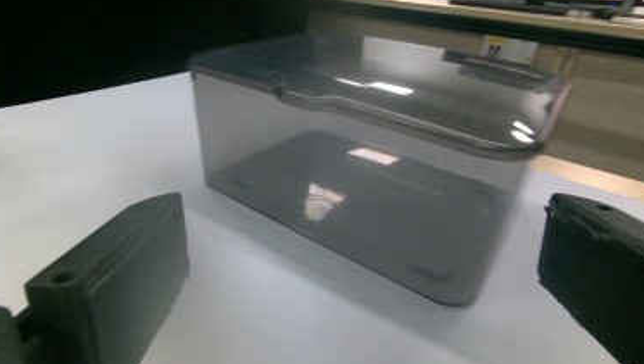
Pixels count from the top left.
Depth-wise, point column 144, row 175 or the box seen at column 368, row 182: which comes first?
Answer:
The box seen at column 368, row 182, by the look of it.
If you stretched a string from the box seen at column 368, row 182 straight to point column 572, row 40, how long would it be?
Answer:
Close to 98.3 cm.
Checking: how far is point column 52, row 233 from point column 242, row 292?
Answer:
Roughly 13.9 cm in a straight line.
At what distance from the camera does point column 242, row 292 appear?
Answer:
21.1 cm.
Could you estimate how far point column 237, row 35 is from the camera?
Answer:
Estimated at 150.6 cm.
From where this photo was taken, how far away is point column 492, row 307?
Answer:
Close to 20.9 cm.
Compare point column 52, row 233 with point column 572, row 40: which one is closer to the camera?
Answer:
The nearer one is point column 52, row 233.
